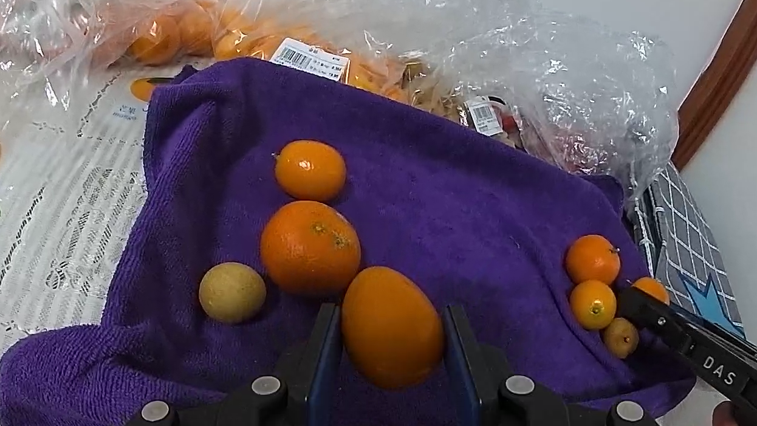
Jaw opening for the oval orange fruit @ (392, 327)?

Just about 1.5 inches.

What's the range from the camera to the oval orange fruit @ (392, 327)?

The camera is 4.1 inches from the oval orange fruit @ (392, 327).

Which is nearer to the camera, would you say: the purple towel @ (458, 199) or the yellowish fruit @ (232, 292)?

The yellowish fruit is the nearer one.

